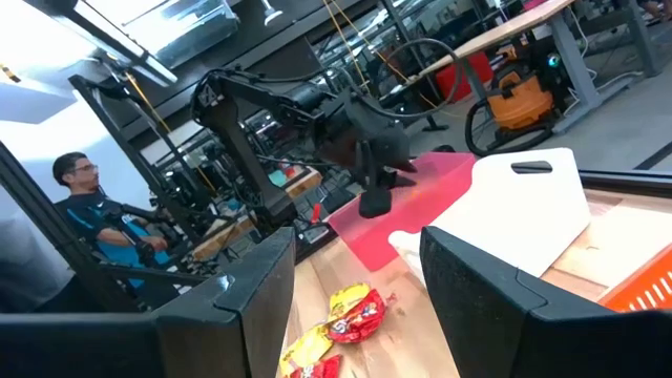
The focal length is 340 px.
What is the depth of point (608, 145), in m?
2.04
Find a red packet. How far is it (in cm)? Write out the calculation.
Position in the image: (351, 330)
Edge pixels: (336, 341), (383, 302)
Apparent size = √((383 - 336)² + (341 - 302)²) = 61 px
Actual size ≈ 7.5 cm
Depth = focal length × actual size / apparent size = 340 × 7.5 / 61 = 41.8 cm
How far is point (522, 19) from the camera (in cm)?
265.2
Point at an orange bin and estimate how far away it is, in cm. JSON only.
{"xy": [643, 293], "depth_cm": 21.5}
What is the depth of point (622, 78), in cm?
260.9
